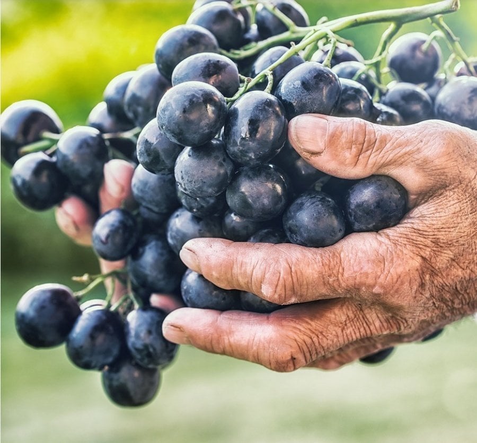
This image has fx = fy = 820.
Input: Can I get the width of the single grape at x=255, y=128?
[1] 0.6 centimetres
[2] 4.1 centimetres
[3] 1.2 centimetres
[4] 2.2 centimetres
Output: [4]
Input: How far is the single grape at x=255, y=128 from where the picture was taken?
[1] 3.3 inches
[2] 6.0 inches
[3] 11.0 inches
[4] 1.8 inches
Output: [3]
